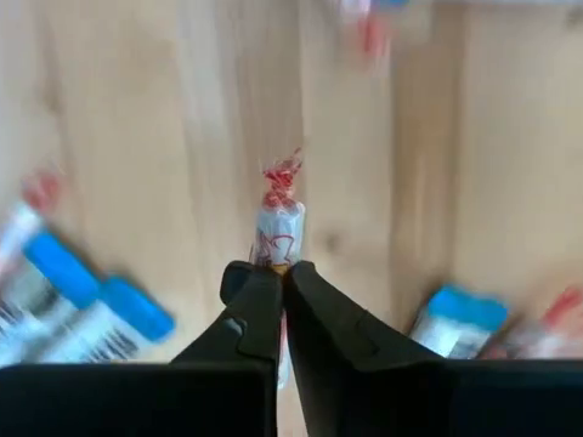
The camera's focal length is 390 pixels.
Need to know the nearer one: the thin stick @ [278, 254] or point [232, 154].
Pretty sure it's the thin stick @ [278, 254].
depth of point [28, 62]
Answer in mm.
132 millimetres, roughly.
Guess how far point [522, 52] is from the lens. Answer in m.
The depth is 0.140 metres.
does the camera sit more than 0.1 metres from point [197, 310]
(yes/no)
yes
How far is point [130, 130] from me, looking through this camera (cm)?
About 14.1 centimetres from the camera.
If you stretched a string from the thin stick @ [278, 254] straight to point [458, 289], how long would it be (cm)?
Straight line: 9.7 centimetres.
